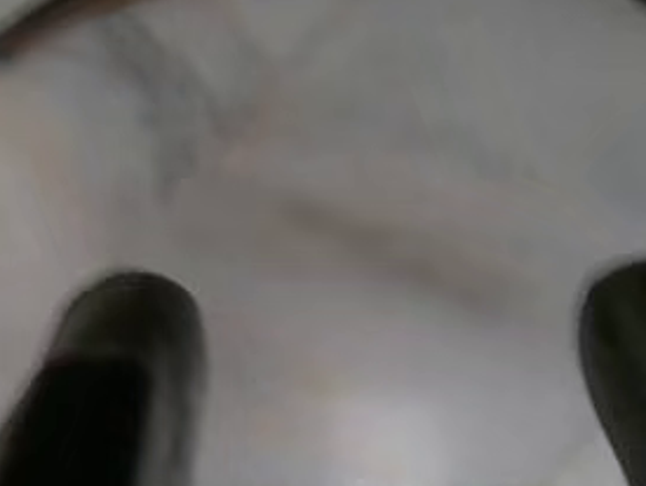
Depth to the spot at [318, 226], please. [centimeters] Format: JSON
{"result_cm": 66.1}
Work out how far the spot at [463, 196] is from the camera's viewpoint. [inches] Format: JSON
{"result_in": 26.2}
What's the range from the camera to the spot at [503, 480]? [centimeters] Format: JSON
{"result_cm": 63.2}
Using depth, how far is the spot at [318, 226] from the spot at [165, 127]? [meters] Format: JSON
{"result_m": 0.130}
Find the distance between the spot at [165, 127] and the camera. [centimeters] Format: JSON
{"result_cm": 67.1}
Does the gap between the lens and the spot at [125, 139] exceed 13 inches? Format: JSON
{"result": true}
